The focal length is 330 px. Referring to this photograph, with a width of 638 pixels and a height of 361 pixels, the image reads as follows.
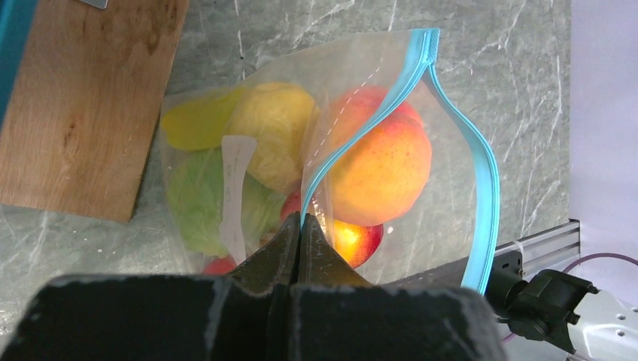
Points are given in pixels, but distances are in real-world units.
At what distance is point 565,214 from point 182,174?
68.0 centimetres

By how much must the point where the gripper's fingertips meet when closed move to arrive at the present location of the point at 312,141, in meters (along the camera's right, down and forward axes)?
(0.003, -0.040, 0.027)

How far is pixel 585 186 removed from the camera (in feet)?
1.996

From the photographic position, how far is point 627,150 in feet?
1.779

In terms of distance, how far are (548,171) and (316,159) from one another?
1.933 ft

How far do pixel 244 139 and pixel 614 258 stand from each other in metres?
0.723

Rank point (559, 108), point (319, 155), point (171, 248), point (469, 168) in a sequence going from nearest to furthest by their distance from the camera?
point (319, 155) → point (171, 248) → point (469, 168) → point (559, 108)

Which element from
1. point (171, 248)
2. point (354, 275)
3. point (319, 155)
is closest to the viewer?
point (354, 275)

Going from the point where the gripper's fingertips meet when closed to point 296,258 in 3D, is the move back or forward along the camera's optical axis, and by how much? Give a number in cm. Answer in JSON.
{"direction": "back", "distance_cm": 5.4}

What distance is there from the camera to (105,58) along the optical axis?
0.888 feet

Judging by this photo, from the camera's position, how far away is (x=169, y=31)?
11.45 inches

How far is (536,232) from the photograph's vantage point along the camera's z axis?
578 millimetres

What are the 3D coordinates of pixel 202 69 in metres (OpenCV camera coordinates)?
(-0.113, -0.110, 0.315)

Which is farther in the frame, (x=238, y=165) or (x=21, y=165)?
(x=21, y=165)

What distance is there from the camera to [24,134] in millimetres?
252

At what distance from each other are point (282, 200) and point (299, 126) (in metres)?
0.046

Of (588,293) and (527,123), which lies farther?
(527,123)

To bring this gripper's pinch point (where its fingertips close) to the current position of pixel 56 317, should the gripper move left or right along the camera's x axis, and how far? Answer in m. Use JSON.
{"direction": "left", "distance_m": 0.019}

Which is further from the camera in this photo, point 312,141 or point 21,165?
point 21,165

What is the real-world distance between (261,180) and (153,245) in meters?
0.171

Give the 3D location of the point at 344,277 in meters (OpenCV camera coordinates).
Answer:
(0.006, 0.023, 0.078)

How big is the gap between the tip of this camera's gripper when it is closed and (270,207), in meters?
0.059

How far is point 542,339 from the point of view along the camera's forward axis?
1.267 ft

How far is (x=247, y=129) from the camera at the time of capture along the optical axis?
8.48 inches

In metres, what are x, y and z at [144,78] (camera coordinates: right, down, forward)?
(-0.153, -0.092, 0.285)

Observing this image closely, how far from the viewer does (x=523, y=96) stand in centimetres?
53.1

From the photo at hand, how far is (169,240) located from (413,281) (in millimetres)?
323
